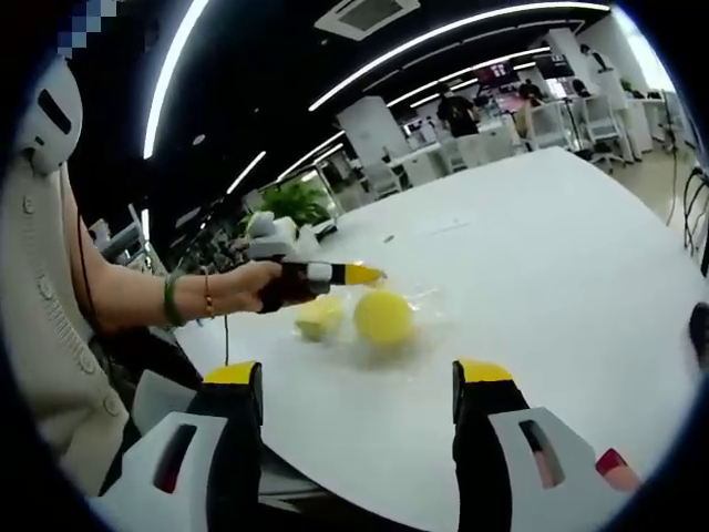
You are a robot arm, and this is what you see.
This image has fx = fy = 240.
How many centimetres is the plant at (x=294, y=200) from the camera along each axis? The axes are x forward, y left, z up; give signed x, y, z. (89.6, 25.0, 25.0)
